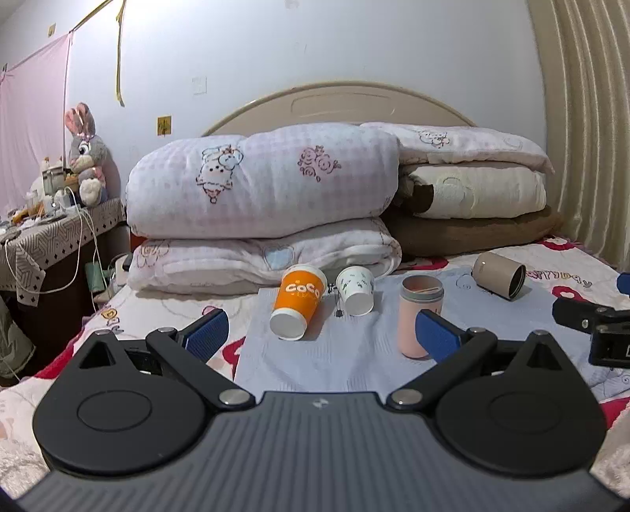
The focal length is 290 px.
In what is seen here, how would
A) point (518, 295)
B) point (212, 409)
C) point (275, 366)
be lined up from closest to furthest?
point (212, 409)
point (275, 366)
point (518, 295)

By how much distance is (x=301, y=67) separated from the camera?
40.80 inches

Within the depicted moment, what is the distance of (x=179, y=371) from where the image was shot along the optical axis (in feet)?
0.227

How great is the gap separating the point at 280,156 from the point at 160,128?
2.729 feet

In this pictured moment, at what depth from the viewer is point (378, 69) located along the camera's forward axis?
1.038 metres

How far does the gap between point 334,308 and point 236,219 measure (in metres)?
0.258

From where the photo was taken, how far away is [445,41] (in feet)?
3.206

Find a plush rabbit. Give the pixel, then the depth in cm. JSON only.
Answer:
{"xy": [84, 158], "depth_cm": 82.9}

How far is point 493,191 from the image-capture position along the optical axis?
0.728 meters

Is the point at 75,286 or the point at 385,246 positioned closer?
the point at 385,246

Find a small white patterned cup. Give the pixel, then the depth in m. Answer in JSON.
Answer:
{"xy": [355, 290], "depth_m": 0.504}

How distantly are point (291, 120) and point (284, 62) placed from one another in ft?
0.888

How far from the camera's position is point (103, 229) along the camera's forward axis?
916 millimetres

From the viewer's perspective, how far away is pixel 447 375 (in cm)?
6.7

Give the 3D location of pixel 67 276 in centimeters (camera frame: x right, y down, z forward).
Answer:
(-85.9, 10.1, 73.8)

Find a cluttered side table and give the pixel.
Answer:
(47, 221)

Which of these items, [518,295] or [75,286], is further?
[75,286]

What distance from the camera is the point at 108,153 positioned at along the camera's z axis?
3.450 ft

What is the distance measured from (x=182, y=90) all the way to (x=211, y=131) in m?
0.253

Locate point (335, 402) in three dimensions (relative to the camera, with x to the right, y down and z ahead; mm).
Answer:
(4, 35, 60)

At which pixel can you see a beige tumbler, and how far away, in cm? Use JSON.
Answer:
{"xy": [497, 275], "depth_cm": 51.2}

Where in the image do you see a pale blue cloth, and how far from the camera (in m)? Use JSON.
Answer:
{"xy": [338, 355], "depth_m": 0.415}

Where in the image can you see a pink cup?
(408,328)
